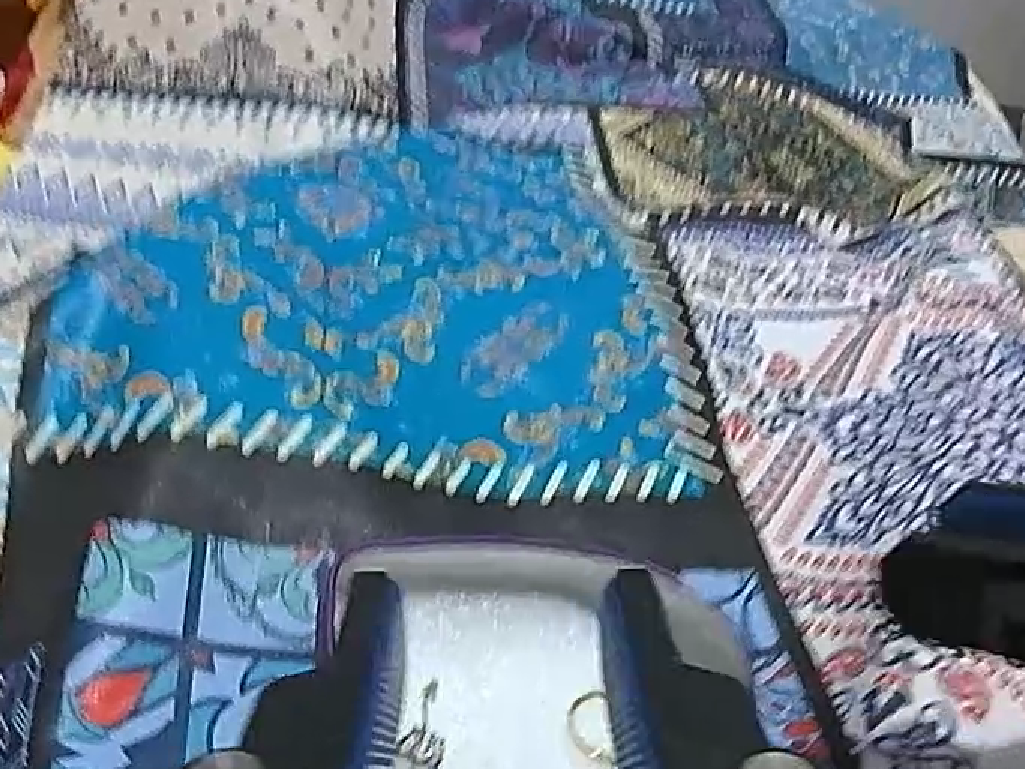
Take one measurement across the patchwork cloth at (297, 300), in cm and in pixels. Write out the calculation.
Actual size ≈ 21.0 cm
Opposite edges: (69, 278), (683, 339)
Apparent size = √((683 - 69)² + (339 - 278)²) = 617 px
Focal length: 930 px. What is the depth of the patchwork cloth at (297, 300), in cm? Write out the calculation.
Depth = focal length · actual size / apparent size = 930 · 21.0 / 617 = 31.7 cm
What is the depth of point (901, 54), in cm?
75.0
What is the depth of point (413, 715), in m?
0.189
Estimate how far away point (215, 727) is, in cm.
19.5
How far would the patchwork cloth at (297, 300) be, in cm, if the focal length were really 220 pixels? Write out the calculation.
Depth = focal length · actual size / apparent size = 220 · 21.0 / 617 = 7.5 cm
